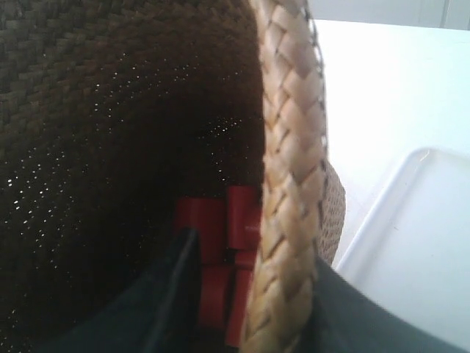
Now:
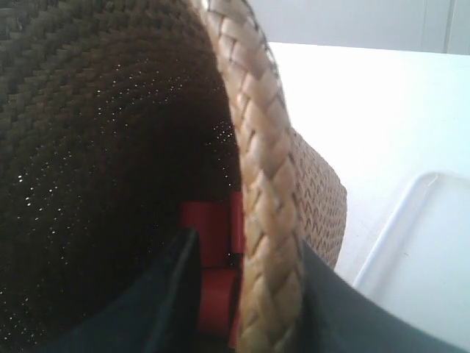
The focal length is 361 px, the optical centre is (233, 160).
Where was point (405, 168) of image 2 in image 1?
[398, 143]
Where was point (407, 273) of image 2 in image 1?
[396, 247]
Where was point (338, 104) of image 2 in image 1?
[332, 78]
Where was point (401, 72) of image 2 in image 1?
[397, 46]
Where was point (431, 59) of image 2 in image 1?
[428, 33]
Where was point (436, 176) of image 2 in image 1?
[428, 151]
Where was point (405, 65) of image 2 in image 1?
[401, 38]
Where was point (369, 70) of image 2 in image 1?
[365, 44]
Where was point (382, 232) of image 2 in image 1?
[373, 207]
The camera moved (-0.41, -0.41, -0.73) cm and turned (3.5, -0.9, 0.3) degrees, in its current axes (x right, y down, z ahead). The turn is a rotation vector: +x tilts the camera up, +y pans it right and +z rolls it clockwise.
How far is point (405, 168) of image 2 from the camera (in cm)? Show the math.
Same point in image 1: (398, 143)
Lens distortion: small
Without the rotation = (398, 143) rotated by (-3.5, 0.9, -0.3) degrees = (405, 164)
Disparity in y = 164 − 168 = -4 px, too small to triangulate
Depth by eye ≈ 45.9 cm
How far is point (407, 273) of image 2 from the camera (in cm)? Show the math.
Same point in image 1: (396, 247)
Lens distortion: small
Without the rotation = (396, 247) rotated by (-3.5, 0.9, -0.3) degrees = (406, 271)
Disparity in y = 271 − 273 = -2 px, too small to triangulate
Depth by eye ≈ 37.0 cm
